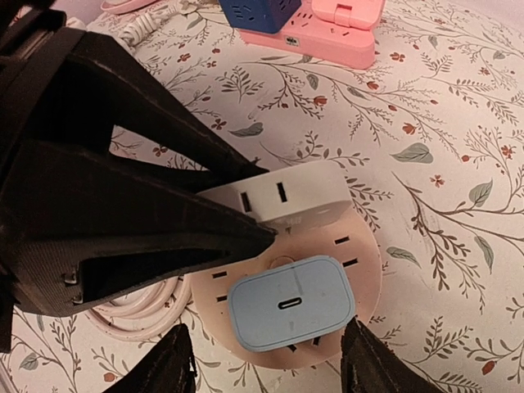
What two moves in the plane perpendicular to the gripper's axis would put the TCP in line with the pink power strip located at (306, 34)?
4.0 centimeters right, 12.5 centimeters up
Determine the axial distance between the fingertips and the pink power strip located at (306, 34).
20.7 centimeters
